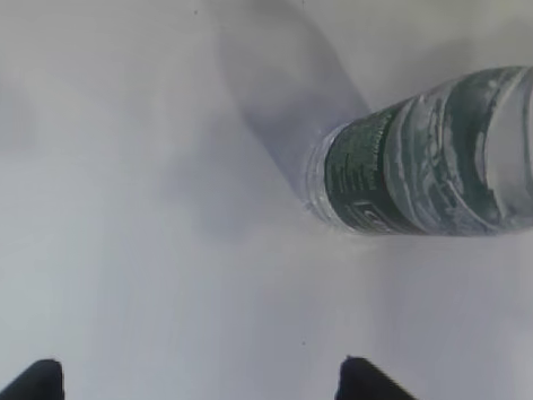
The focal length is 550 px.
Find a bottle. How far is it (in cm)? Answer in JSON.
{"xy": [453, 161], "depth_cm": 18.1}
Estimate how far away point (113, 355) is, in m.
0.272
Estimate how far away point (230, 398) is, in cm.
28.4
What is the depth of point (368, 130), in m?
0.229
